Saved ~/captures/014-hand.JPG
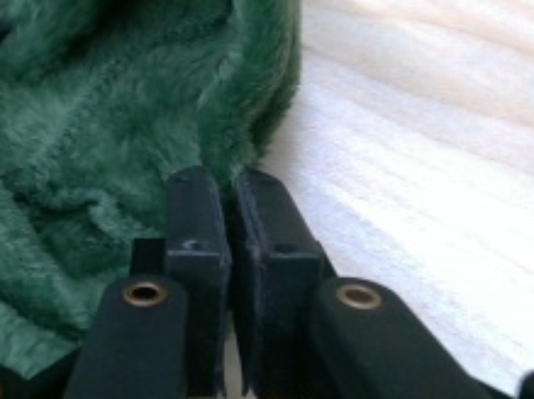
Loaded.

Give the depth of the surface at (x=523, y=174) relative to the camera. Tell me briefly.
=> Its depth is about 13.9 cm.
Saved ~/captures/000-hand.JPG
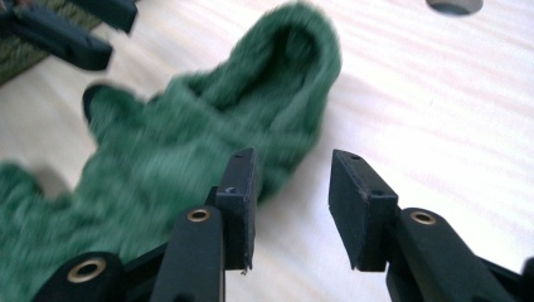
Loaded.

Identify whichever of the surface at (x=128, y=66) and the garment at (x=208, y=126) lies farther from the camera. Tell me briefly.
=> Probably the surface at (x=128, y=66).
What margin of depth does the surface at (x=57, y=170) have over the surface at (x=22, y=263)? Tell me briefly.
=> It's 6.4 cm deeper.
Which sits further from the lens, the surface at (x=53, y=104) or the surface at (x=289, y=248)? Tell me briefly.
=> It's the surface at (x=53, y=104).
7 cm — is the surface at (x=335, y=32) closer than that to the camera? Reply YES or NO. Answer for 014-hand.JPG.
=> NO
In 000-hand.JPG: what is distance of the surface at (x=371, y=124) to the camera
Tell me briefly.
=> Approximately 20.5 cm.
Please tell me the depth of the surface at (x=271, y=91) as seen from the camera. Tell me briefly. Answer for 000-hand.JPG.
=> Estimated at 20.3 cm.
